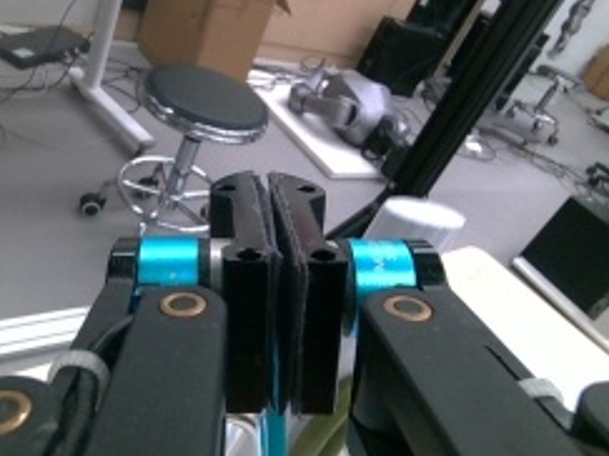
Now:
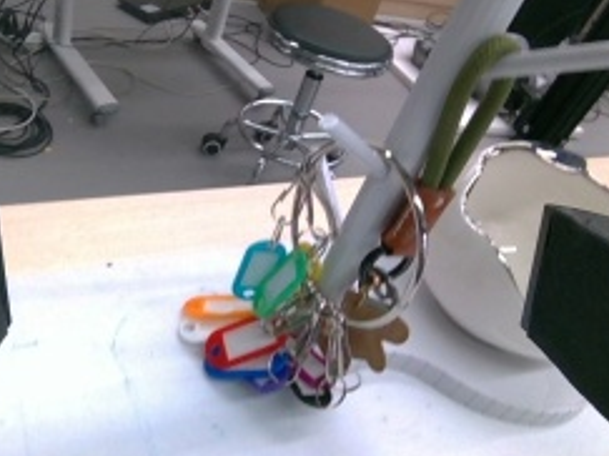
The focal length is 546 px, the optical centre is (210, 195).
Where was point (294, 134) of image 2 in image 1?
[175, 193]
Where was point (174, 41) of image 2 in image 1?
[49, 88]
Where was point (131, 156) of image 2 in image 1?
[2, 222]
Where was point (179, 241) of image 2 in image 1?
hidden
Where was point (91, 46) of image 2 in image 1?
out of view
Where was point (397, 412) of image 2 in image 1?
out of view
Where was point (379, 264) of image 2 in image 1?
out of view
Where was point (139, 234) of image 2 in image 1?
out of view
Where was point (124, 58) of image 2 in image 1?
out of view
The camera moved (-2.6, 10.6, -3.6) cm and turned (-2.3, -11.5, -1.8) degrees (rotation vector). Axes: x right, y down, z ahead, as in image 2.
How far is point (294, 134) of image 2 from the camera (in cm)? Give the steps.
In image 1: (175, 193)
Lens distortion: small
With the camera's turn undone = (175, 193) rotated by (2.3, 11.5, 1.8) degrees = (286, 172)
Shift in y = 172 - 134 = 38 px
Pixels from centre = 172 - 195 = -23 px
Depth = (focal length × move down - pixels from centre × move ahead) / shift = (546 × 10.6 - (-23) × (-3.6)) / 38 = (5787.6 - 82.8) / 38 = 5704.8 / 38 = 150.1 cm
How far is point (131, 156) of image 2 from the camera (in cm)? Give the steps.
In image 1: (2, 222)
Lens distortion: small
With the camera's turn undone = (2, 222) rotated by (2.3, 11.5, 1.8) degrees = (120, 195)
Shift in y = 195 - 156 = 39 px
Pixels from centre = 195 - 195 = 0 px
Depth = (focal length × move down - pixels from centre × move ahead) / shift = (546 × 10.6 - 0 × (-3.6)) / 39 = (5787.6 - 0) / 39 = 5787.6 / 39 = 148.4 cm
